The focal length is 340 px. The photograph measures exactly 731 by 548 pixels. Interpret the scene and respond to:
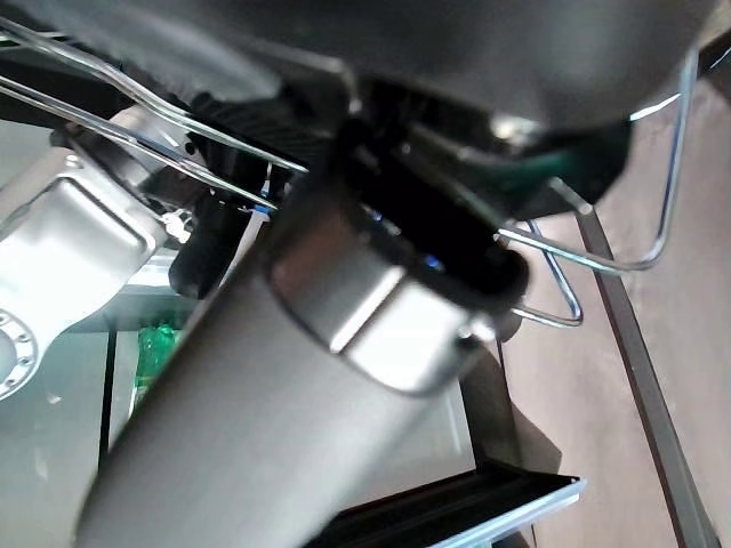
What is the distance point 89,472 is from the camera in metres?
0.554

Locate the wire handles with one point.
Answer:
[616, 266]

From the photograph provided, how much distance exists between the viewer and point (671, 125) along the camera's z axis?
2.359 ft

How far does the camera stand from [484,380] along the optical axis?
1.019 meters
